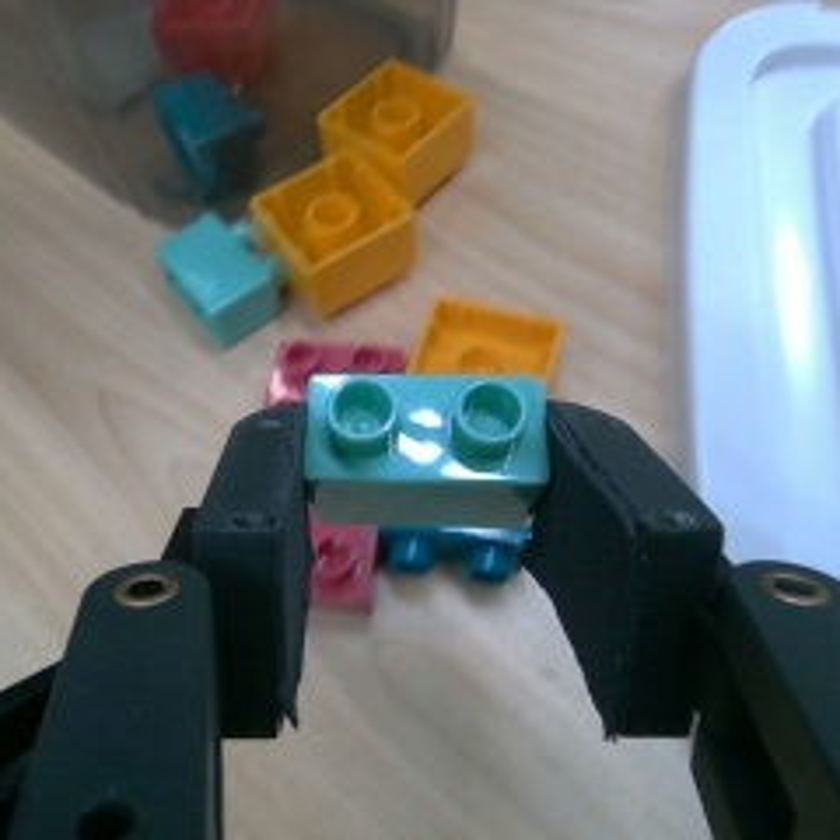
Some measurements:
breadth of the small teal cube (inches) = 1
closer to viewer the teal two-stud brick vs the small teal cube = teal two-stud brick
